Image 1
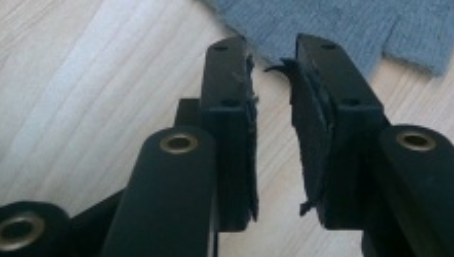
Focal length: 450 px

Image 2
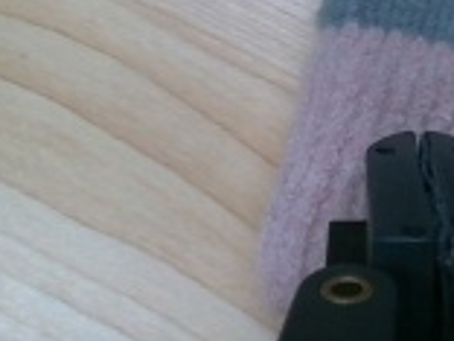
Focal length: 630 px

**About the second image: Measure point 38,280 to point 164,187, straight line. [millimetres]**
30mm.

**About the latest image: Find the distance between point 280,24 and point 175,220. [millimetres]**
46mm.

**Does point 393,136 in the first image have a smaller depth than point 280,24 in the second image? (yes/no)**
Yes.

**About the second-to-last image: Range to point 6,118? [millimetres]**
188mm.

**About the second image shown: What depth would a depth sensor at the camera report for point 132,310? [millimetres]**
130mm.

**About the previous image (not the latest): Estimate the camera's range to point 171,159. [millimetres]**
74mm.

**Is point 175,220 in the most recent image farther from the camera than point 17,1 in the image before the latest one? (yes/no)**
No.

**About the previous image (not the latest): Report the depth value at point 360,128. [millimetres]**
81mm.

